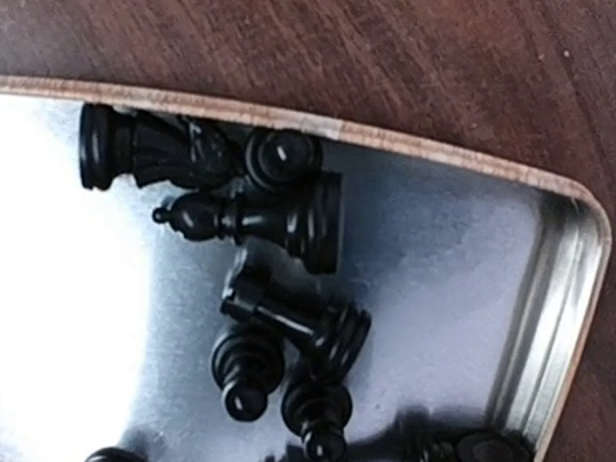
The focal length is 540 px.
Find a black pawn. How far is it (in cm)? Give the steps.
Pixel: (247, 362)
Opposite edges: (211, 355), (275, 387)
Size in the image = sqrt((275 - 211)**2 + (387 - 355)**2) = 72 px
Real size ~ 1.5 cm
Depth = focal length * real size / size in the image = 540 * 1.5 / 72 = 11.2 cm
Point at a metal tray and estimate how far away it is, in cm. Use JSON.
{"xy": [34, 326], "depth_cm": 11.2}
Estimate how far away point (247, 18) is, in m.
0.098
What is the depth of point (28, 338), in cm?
11.2
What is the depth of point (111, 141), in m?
0.088
